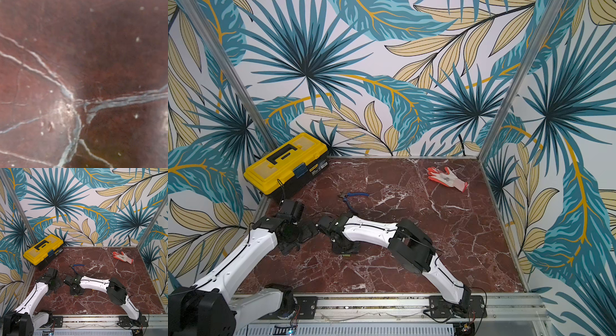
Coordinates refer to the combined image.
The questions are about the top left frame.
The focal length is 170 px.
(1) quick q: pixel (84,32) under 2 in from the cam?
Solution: No.
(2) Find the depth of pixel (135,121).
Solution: 3.2 in.
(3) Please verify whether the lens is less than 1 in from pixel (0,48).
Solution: No.
